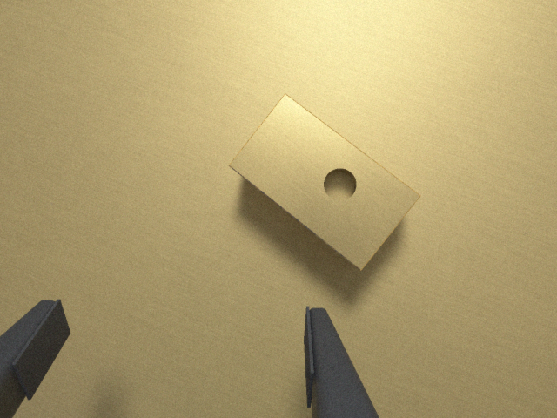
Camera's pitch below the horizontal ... 83°
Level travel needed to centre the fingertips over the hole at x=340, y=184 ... 78 mm
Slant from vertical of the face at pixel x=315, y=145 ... 90°
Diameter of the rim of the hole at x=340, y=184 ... 14 mm
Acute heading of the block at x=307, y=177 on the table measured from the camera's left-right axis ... 39°
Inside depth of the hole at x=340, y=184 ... 11 mm
